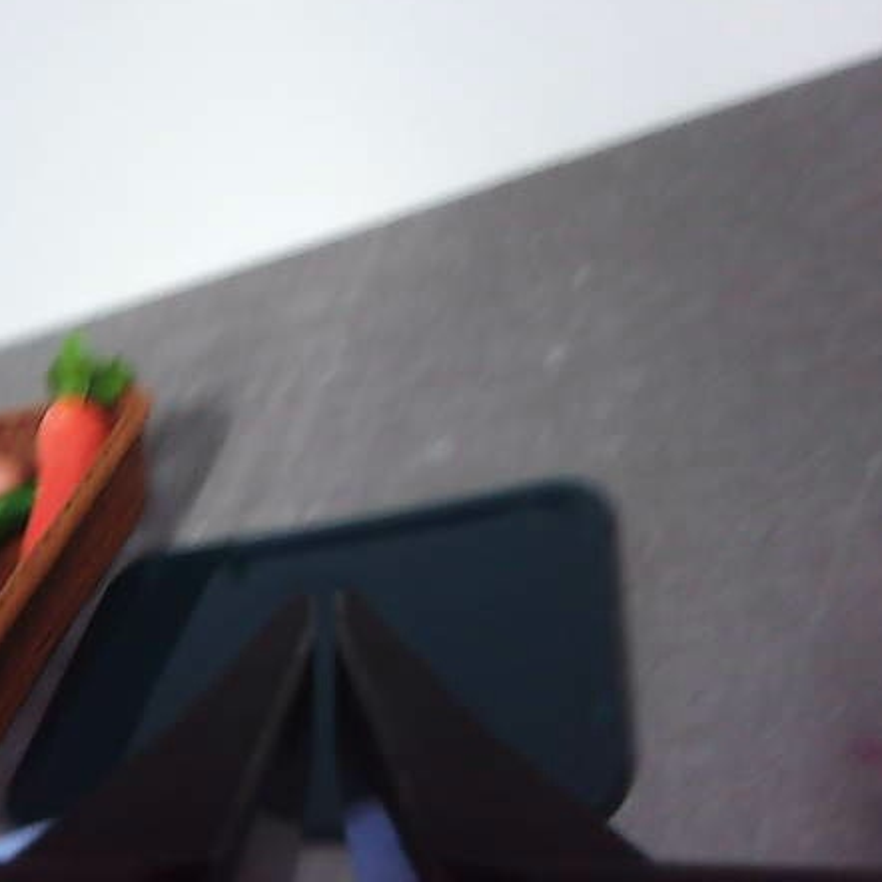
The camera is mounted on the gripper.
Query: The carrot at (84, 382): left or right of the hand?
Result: Left.
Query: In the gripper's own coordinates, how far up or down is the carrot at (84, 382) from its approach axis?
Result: Down 111 mm.
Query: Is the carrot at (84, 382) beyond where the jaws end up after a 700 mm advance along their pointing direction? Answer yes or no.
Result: No.
